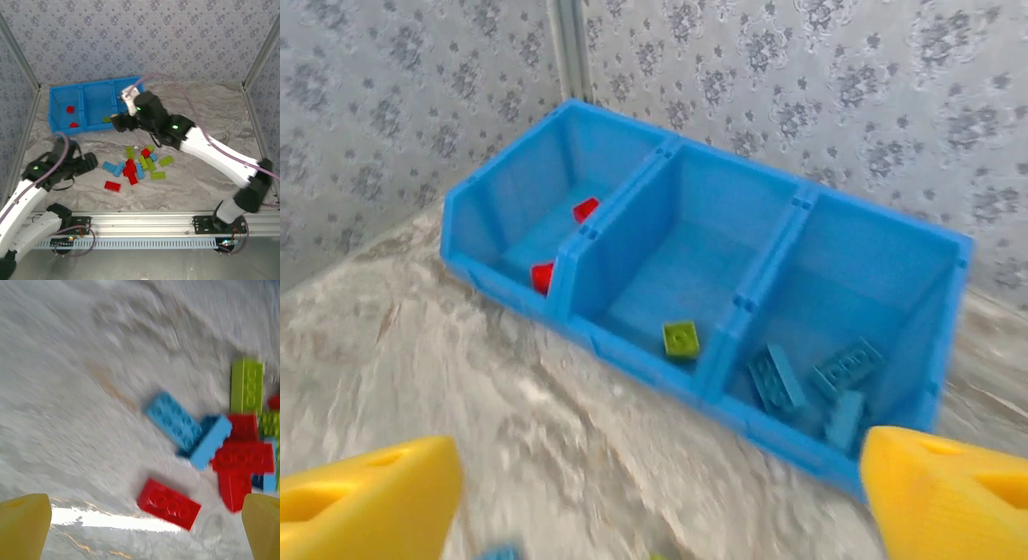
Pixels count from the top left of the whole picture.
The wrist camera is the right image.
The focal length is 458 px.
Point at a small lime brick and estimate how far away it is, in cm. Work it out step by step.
Location: (680, 338)
Opposite edges: (680, 321), (680, 362)
Apparent span = 362 - 321 = 41 px
Real span ≈ 4.0 cm
Distance from the camera = focal length × real span / apparent span = 458 × 4.0 / 41 = 44.7 cm
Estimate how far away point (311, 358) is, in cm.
46.0
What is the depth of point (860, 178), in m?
0.538
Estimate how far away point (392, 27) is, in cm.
51.1
